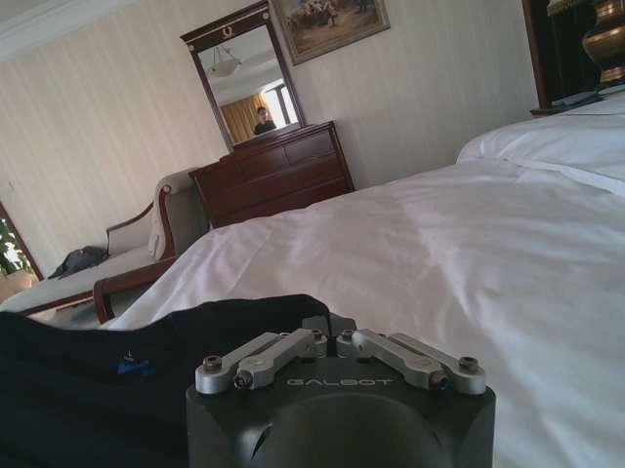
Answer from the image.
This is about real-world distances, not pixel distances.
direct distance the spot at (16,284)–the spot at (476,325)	578 cm
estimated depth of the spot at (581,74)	274 cm
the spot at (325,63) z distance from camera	307 cm
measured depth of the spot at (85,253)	341 cm
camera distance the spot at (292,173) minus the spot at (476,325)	245 cm
